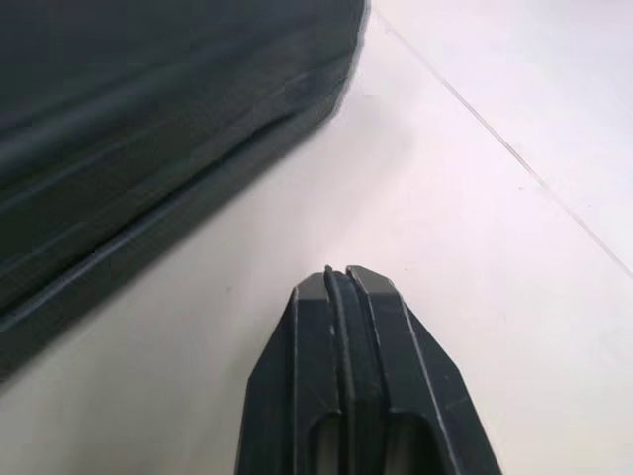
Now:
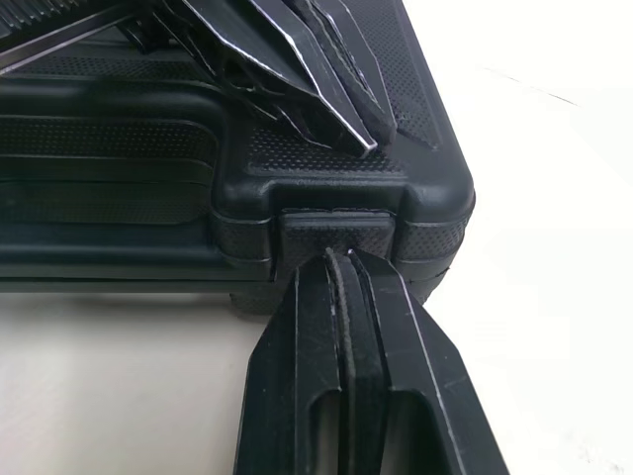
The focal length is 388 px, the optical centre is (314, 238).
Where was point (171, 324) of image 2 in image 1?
out of view
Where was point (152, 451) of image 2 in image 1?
out of view
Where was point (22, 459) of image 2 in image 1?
out of view
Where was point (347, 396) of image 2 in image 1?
on the gripper
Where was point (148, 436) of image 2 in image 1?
out of view
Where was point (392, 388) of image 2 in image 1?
on the gripper
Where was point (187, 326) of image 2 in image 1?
out of view
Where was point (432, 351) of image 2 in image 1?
on the gripper
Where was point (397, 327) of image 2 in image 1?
on the gripper
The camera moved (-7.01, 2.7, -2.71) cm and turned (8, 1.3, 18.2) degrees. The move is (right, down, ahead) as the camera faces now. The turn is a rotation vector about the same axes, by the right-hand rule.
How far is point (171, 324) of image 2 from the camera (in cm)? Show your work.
Same point in image 1: out of view, so can't triangulate
Depth ≈ 13.0 cm
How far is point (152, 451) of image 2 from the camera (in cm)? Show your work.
Same point in image 1: out of view, so can't triangulate
Depth ≈ 10.7 cm
